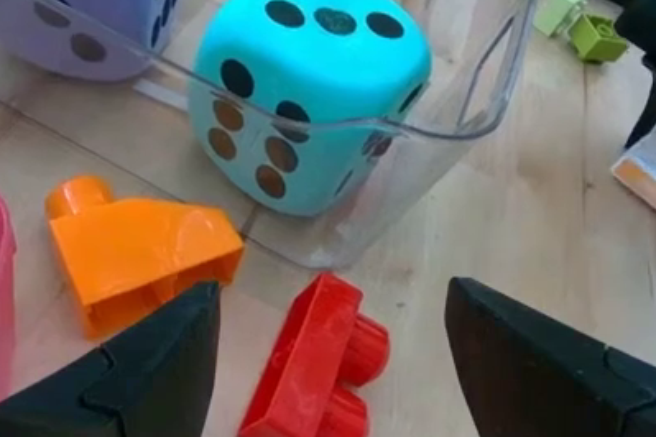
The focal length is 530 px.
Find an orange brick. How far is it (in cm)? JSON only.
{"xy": [140, 253], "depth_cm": 19.5}
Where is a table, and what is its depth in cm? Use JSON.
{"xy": [531, 219], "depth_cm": 30.1}
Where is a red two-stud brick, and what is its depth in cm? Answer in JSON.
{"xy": [318, 372], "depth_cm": 18.4}
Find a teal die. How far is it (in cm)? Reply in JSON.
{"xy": [309, 89], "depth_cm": 19.5}
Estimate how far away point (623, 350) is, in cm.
26.4
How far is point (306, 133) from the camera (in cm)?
20.0
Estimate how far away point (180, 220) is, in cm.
20.7
